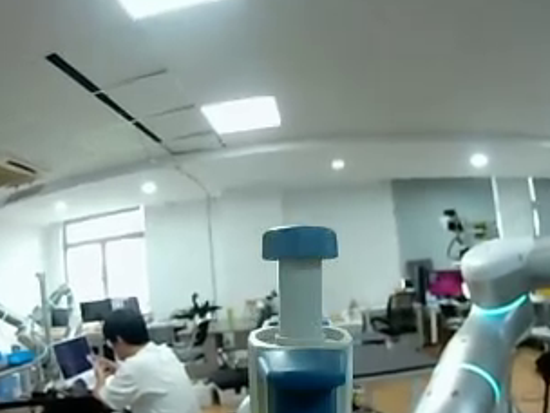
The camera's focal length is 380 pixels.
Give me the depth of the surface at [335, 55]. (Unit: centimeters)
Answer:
Estimated at 244.4 centimeters.
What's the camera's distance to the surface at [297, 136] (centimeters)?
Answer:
394.3 centimeters, roughly.
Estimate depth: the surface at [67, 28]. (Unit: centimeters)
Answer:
I'd estimate 172.7 centimeters.
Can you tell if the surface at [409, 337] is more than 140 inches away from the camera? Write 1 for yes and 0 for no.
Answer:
1
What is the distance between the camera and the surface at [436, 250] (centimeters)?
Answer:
I'd estimate 528.8 centimeters.
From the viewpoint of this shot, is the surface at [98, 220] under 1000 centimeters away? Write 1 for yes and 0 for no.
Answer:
1
